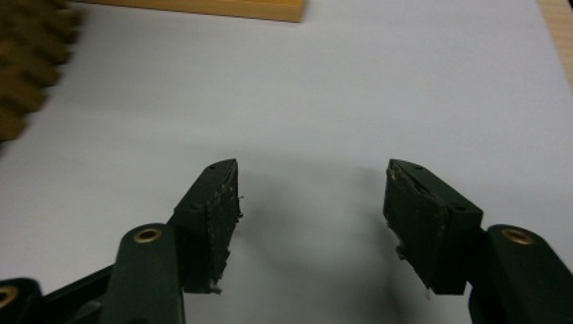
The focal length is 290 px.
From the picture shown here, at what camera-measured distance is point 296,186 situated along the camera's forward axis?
0.121m

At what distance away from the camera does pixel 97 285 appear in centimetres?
6.3

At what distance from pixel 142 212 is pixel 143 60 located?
9.4 cm

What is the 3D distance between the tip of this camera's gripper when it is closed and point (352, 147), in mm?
29

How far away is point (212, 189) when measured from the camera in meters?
0.075

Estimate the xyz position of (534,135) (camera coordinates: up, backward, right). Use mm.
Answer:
(11, -127, 109)

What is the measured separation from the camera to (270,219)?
0.114 metres

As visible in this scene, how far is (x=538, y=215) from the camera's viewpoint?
110mm

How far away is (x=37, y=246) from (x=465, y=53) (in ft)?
0.710

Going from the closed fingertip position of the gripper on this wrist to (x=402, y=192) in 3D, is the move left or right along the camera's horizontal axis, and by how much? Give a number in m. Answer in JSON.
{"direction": "right", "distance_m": 0.024}

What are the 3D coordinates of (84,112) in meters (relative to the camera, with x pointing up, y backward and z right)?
(0.025, -0.147, -0.102)

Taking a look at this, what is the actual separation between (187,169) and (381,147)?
0.279 feet

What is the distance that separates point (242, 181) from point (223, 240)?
0.047 meters

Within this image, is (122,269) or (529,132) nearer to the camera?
(122,269)

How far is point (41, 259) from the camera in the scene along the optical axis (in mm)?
111

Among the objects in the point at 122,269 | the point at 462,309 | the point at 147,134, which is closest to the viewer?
the point at 122,269

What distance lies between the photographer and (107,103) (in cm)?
15.0

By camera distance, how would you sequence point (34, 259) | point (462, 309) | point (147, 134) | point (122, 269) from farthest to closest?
point (147, 134) > point (34, 259) > point (462, 309) > point (122, 269)

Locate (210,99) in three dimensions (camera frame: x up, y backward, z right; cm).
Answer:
(3.1, -14.7, -3.8)

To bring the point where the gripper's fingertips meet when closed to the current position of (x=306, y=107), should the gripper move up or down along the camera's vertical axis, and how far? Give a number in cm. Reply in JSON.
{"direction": "up", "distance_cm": 3.3}

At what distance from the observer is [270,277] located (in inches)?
4.07

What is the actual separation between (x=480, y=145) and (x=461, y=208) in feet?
0.253

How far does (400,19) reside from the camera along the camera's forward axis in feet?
0.562

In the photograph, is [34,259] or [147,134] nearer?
[34,259]

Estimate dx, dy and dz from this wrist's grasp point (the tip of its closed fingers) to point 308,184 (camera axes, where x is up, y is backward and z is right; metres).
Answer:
(-0.003, -0.009, 0.001)

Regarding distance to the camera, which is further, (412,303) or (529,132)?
(529,132)

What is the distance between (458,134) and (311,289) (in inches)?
3.64
